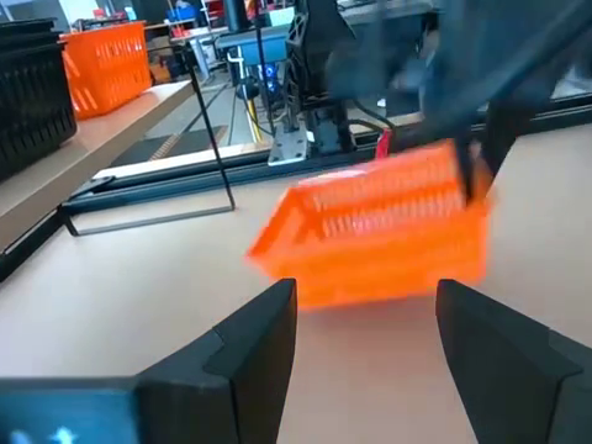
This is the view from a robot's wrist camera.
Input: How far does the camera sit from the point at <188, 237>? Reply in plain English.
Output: The point at <188, 237> appears at a camera distance of 43.4 centimeters.
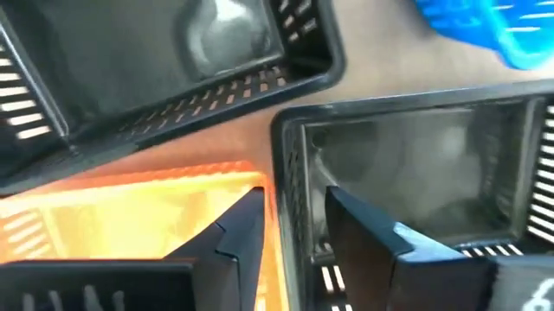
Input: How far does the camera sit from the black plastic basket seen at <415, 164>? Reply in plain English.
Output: The black plastic basket seen at <415, 164> appears at a camera distance of 16.3 centimeters.
